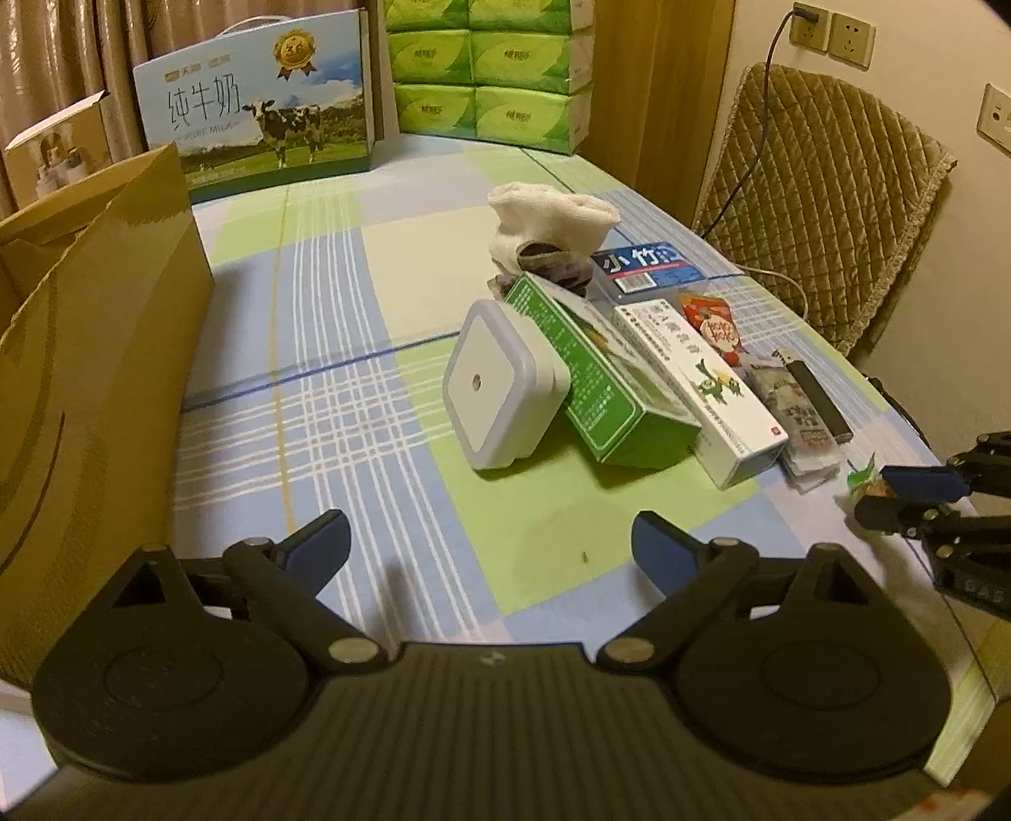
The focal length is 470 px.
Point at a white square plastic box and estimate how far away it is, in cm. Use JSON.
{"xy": [500, 386], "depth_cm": 20.1}
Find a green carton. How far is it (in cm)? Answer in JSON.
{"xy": [601, 386], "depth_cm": 19.9}
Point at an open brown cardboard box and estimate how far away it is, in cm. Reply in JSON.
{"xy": [95, 354], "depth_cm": 15.1}
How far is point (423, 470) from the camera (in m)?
0.227
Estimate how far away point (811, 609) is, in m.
0.059
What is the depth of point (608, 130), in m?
0.713
